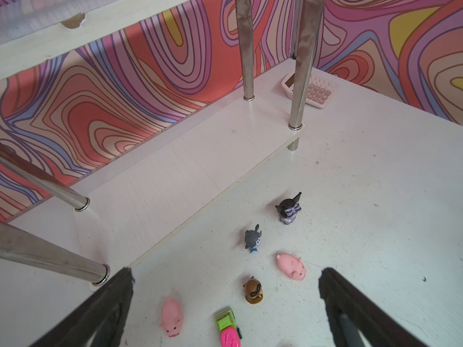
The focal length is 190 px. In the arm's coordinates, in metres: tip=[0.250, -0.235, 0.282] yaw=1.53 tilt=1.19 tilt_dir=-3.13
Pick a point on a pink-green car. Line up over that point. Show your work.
Pink-green car: at (229, 327)
Spot straight below the gripper: (247, 327)
Gap right in the image ≈ -0.026 m
Gap up in the image ≈ -0.001 m
Image right, in the arm's axes = (cos(yaw), sin(yaw)) = (cos(1.53), sin(1.53)) = (0.041, 0.999)
Image up, in the arm's axes = (-sin(yaw), cos(yaw)) = (-0.999, 0.041)
Move = gap right × image right + gap up × image up = -0.026 × (0.041, 0.999) + (-0.001) × (-0.999, 0.041) = (0.000, -0.026) m
Goal = tip + move = (0.250, -0.235) + (0.000, -0.026) = (0.250, -0.261) m
Length of the move = √(0.000² + (-0.026)²) = 0.026 m
Lined up before the move (within 0.02 m)? 0.026 ≥ 0.02, so no
